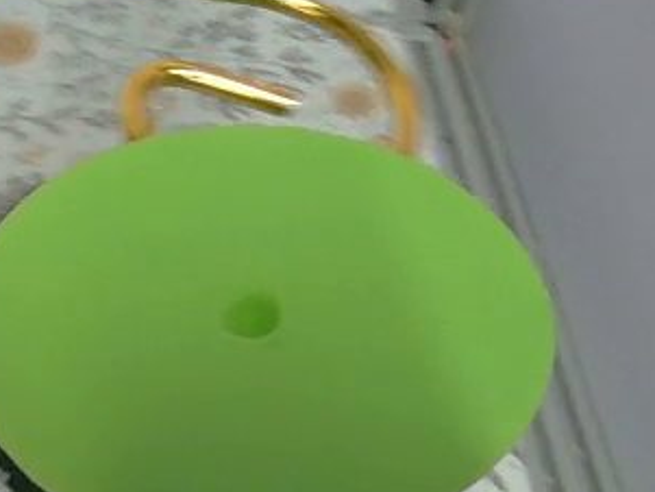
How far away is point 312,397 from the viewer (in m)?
0.098

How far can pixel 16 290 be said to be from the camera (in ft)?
0.344

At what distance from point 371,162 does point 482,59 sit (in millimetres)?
537

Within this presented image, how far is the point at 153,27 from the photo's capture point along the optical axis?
1.835ft

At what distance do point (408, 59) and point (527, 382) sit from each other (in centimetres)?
51.1

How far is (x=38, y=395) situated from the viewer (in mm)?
93

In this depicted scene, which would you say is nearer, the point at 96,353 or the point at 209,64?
the point at 96,353

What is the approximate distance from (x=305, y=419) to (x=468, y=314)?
0.092ft

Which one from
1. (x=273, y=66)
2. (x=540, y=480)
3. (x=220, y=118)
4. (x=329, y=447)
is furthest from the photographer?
(x=273, y=66)

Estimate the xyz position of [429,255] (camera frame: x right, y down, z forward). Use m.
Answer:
(0.014, 0.002, 0.121)

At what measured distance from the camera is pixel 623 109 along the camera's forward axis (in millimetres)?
488

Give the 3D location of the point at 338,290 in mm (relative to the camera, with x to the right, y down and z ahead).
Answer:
(1, 6, 112)

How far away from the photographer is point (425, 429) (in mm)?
96

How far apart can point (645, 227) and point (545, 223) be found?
4.04 inches

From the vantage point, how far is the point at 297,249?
0.386 ft

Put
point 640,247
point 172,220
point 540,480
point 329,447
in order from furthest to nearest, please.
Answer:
1. point 640,247
2. point 540,480
3. point 172,220
4. point 329,447

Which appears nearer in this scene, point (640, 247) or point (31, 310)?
point (31, 310)

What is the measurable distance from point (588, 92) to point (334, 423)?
0.464m

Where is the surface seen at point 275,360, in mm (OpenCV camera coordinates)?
(-6, 14, 102)

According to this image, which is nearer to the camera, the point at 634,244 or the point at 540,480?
the point at 540,480

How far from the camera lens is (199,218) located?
120 mm

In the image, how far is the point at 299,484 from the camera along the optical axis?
8.9 cm

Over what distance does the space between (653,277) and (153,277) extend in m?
0.405
